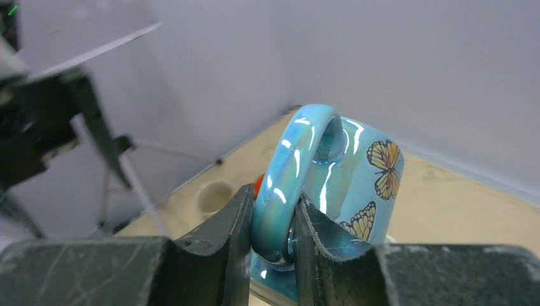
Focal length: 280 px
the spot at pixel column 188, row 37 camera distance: 74.5cm
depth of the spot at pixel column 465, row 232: 52.2cm
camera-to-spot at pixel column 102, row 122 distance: 28.0cm
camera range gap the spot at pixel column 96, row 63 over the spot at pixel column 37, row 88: 39.6cm
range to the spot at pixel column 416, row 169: 66.6cm
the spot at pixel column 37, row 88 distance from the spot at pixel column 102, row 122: 5.7cm
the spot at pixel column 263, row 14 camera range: 85.9cm
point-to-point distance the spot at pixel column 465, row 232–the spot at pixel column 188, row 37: 78.9cm
